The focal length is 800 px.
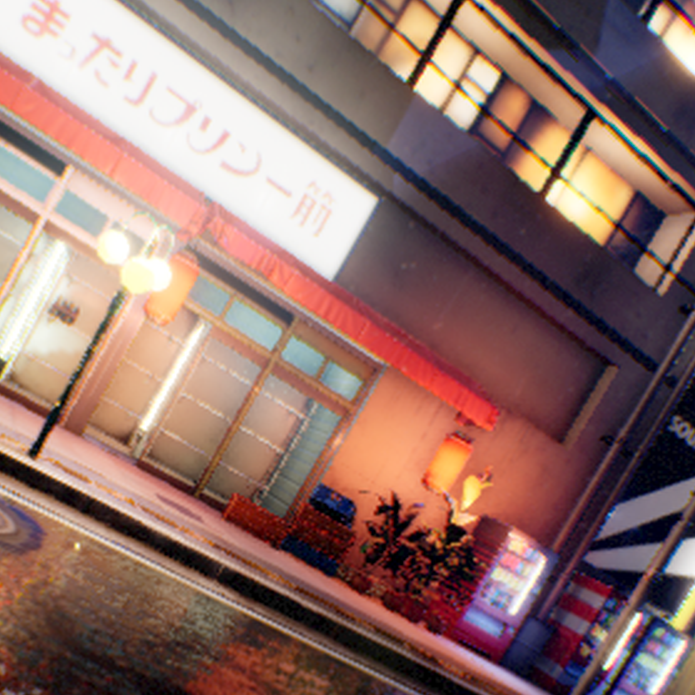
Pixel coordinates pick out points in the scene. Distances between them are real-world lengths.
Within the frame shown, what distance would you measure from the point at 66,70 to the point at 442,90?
6044 mm

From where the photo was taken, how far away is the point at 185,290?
10.8 metres

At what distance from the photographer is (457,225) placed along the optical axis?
43.2 ft

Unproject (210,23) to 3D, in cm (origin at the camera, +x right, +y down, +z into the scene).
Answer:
(-193, -418, 1151)

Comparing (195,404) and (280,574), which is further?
(195,404)

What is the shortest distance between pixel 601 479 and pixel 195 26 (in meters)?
9.48

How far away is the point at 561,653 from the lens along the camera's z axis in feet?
44.6

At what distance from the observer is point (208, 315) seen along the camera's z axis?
11.8 m

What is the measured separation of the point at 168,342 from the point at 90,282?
5.12 feet

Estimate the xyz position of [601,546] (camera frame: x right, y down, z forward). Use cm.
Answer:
(441, 362, 1448)

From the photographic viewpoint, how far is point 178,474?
12973 mm

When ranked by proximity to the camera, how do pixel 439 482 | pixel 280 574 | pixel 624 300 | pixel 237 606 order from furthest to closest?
1. pixel 624 300
2. pixel 439 482
3. pixel 280 574
4. pixel 237 606

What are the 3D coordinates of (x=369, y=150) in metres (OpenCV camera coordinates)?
(0.22, -2.71, 12.53)

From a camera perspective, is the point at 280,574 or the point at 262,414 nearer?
the point at 280,574

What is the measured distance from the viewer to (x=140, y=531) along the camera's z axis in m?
6.78

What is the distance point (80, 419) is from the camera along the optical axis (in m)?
11.0

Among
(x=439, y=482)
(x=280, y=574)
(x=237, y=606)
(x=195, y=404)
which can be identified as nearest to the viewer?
(x=237, y=606)

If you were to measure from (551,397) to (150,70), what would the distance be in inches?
325

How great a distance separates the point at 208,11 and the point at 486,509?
8.61 metres

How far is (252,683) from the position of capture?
4547 millimetres

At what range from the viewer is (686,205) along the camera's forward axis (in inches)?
598

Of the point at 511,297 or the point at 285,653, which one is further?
the point at 511,297

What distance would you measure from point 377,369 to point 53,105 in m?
5.97
